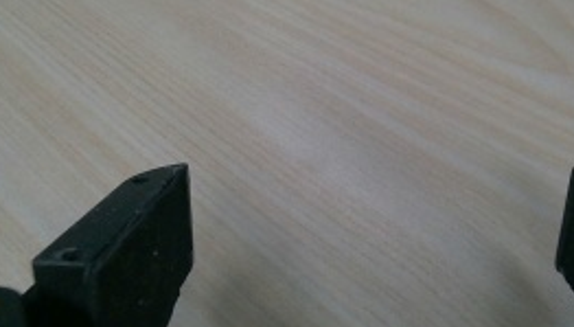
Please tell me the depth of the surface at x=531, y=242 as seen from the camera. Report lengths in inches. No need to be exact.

4 inches

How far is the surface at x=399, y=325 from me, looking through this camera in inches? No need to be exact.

4 inches

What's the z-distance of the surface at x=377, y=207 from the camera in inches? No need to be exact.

5 inches

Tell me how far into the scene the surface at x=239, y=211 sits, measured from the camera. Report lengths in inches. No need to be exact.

5 inches

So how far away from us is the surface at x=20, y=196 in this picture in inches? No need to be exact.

5 inches

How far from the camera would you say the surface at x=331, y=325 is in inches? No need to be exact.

4 inches

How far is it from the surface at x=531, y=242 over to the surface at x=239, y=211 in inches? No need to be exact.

3 inches

